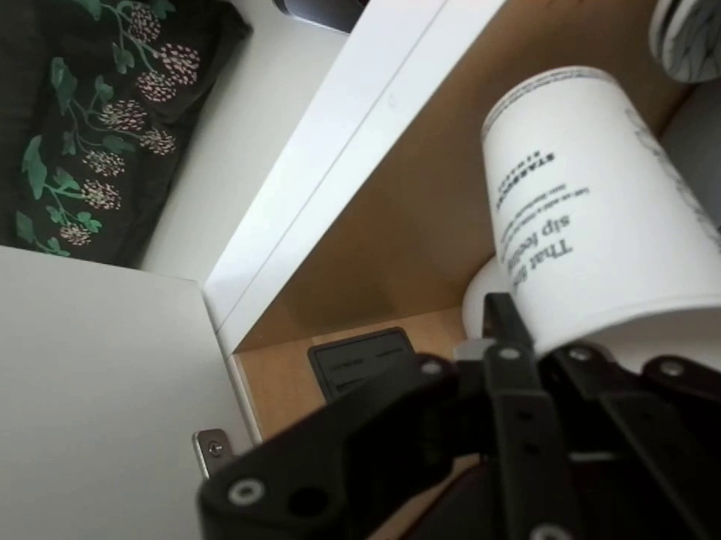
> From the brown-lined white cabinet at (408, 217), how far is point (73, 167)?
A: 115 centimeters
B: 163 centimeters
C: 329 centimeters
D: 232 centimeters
A
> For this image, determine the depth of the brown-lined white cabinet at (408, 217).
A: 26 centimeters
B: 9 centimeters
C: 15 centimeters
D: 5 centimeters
A
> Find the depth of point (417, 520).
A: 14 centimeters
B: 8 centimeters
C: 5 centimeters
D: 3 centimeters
B
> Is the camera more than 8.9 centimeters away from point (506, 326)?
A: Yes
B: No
A
